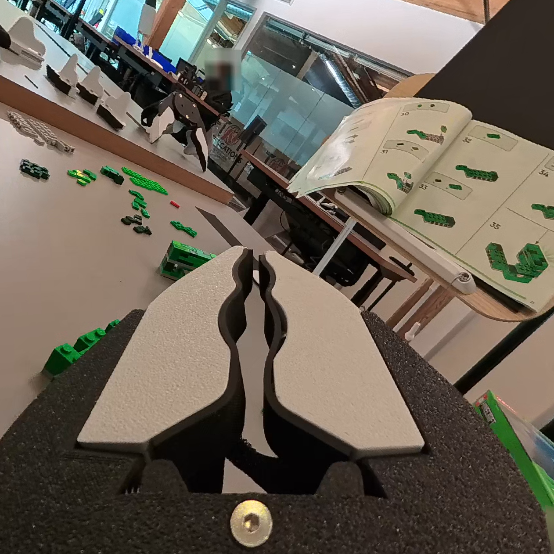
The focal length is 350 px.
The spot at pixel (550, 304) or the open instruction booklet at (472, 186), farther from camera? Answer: From the camera's viewpoint, the farther of the spot at pixel (550, 304) and the open instruction booklet at (472, 186) is the open instruction booklet at (472, 186).
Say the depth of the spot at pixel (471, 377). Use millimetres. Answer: The spot at pixel (471, 377) has a depth from the camera of 1404 mm.
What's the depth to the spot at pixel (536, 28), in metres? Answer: From the lens, the spot at pixel (536, 28) is about 0.490 m away.
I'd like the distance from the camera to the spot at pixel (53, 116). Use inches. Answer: The estimated depth of the spot at pixel (53, 116) from the camera is 18.6 in.
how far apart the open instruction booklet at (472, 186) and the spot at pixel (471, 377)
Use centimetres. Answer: The 3D distance between the open instruction booklet at (472, 186) and the spot at pixel (471, 377) comes to 119.0 cm.
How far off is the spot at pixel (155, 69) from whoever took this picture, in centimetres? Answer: The spot at pixel (155, 69) appears at a camera distance of 302.2 cm.
